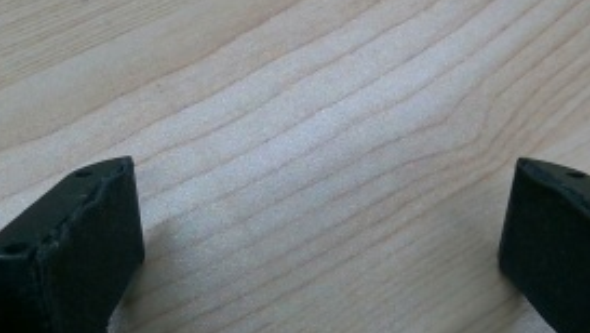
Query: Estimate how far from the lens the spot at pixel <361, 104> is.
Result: about 5 inches
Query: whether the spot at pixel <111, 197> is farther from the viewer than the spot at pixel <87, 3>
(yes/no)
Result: no
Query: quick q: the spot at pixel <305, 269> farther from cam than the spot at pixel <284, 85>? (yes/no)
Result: no
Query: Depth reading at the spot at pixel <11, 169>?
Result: about 4 inches
